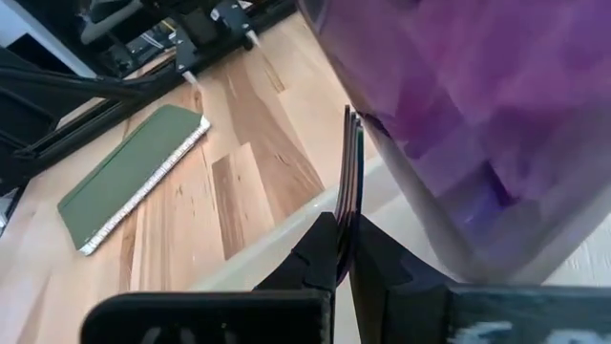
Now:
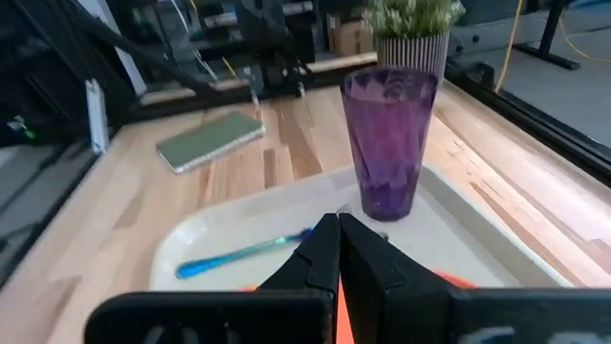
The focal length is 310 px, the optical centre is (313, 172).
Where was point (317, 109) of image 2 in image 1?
[282, 56]
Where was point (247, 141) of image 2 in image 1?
[185, 154]
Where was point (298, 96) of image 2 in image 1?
[249, 46]
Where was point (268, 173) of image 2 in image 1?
[226, 215]
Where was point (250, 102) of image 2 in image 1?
[185, 83]
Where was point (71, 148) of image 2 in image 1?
out of view
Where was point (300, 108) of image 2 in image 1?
[255, 64]
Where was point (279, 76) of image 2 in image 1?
[209, 25]
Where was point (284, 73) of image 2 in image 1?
[215, 16]
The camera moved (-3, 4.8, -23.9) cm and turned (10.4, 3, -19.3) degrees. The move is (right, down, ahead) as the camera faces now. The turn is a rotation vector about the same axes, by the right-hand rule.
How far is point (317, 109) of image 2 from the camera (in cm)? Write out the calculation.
In image 1: (282, 56)
Lens distortion: small
Without the rotation = (282, 56) rotated by (-10.4, -3, 19.3) degrees = (297, 109)
Disparity in x = 297 - 317 = -20 px
Pixels from centre = 297 - 313 = -16 px
Depth = (focal length * move right - pixels from centre * move ahead) / disparity = (310 * (-3) - (-16) * (-23.9)) / (-20) = (-930 - 382.4) / (-20) = -1312.4 / (-20) = 65.6 cm
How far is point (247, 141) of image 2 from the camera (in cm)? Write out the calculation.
In image 1: (185, 154)
Lens distortion: small
Without the rotation = (185, 154) rotated by (-10.4, -3, 19.3) degrees = (171, 165)
Disparity in x = 171 - 247 = -76 px
Pixels from centre = 171 - 313 = -142 px
Depth = (focal length * move right - pixels from centre * move ahead) / disparity = (310 * (-3) - (-142) * (-23.9)) / (-76) = (-930 - 3393.8) / (-76) = -4323.8 / (-76) = 56.9 cm
